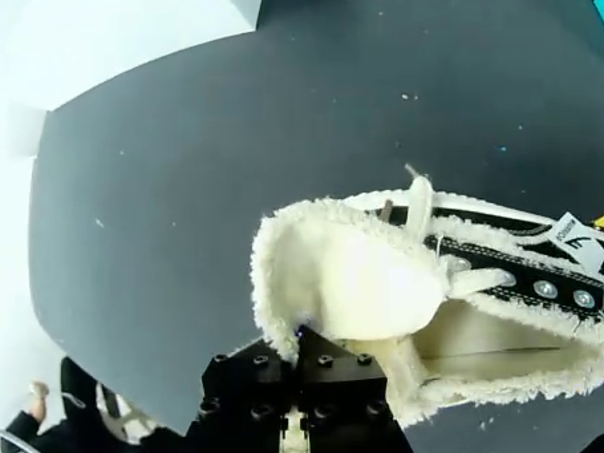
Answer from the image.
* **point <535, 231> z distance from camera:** 13.2 cm
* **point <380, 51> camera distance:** 16.2 cm
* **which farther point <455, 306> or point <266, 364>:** point <455, 306>
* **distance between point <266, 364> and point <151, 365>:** 20.2 cm
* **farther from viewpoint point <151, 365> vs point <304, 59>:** point <151, 365>
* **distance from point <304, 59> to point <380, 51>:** 5.4 cm
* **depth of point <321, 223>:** 11.0 cm
